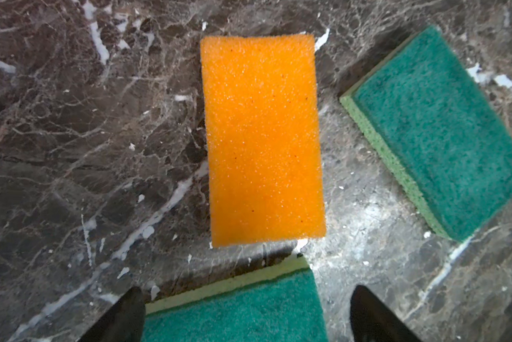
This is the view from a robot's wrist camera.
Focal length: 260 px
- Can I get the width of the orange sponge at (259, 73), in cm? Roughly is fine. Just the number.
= 7
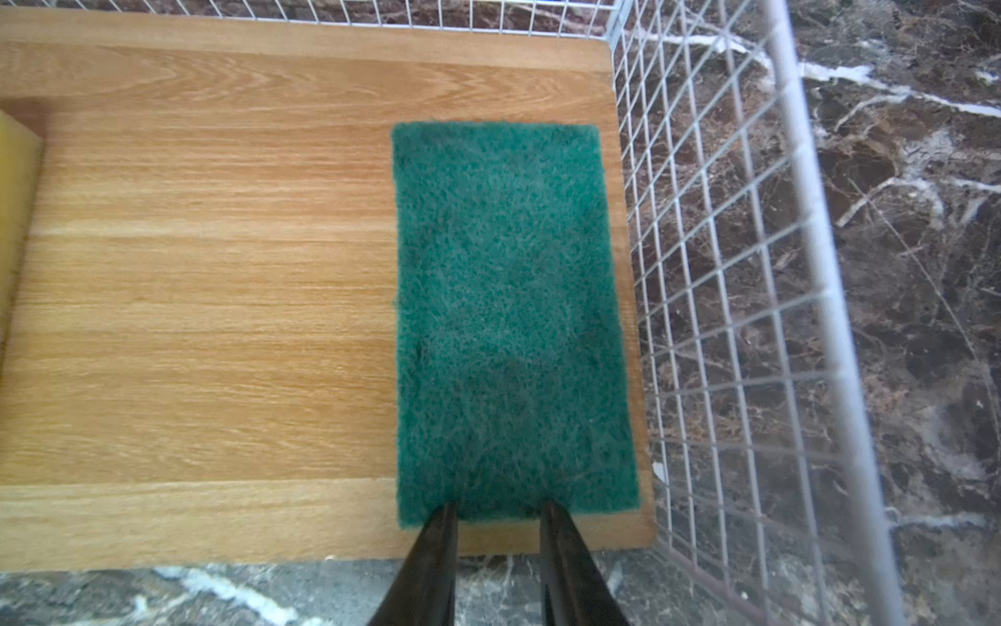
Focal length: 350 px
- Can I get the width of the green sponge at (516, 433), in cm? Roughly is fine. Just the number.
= 7
